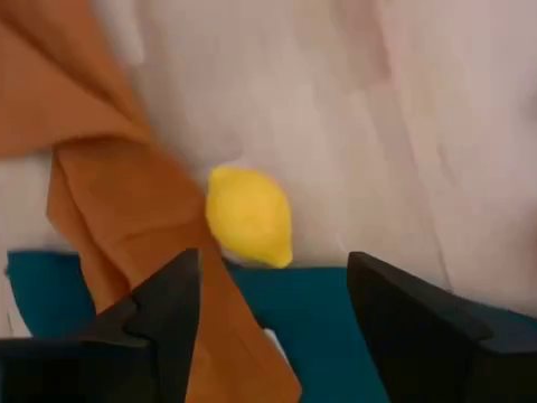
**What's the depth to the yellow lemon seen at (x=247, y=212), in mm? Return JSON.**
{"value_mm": 179}

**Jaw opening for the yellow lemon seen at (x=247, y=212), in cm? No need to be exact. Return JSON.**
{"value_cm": 4}

